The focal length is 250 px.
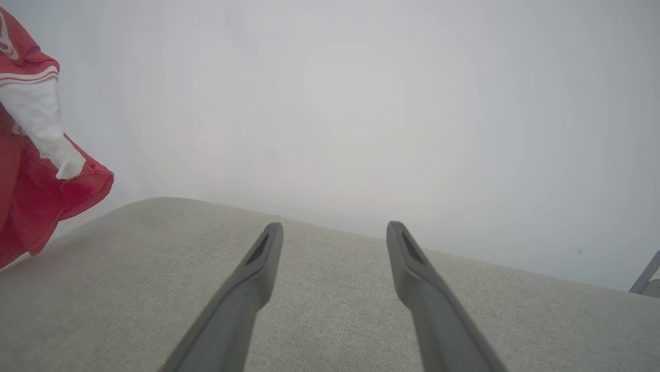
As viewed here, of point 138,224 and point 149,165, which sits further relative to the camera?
point 149,165

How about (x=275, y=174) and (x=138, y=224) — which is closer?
(x=138, y=224)

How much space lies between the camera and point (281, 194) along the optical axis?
61.8 cm

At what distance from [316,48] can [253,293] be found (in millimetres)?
463

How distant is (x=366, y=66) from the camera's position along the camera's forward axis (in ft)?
1.418

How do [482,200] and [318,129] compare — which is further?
[318,129]

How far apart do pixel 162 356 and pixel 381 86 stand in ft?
1.493

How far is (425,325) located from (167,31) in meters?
0.730

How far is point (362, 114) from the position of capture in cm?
46.7

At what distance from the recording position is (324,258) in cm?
35.0

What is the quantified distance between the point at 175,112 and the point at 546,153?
782mm

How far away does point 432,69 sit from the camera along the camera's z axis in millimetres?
397

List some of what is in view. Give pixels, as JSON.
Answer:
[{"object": "garment", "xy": [35, 196]}]

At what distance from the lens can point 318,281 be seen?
30.7 centimetres

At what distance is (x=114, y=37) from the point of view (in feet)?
2.083

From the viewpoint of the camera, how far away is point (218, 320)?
0.218ft

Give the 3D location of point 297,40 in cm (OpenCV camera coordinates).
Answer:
(-5.6, -25.9, 45.9)

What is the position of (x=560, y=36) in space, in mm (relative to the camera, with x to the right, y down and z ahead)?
(305, -196, 324)
